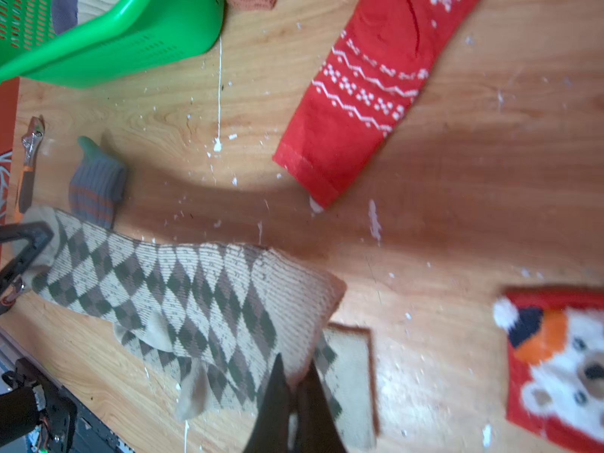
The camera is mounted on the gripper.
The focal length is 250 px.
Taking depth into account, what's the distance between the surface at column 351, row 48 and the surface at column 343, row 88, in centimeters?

3.0 centimetres

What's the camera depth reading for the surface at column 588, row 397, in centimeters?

13.9 centimetres

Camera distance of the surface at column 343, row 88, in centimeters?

19.9 centimetres

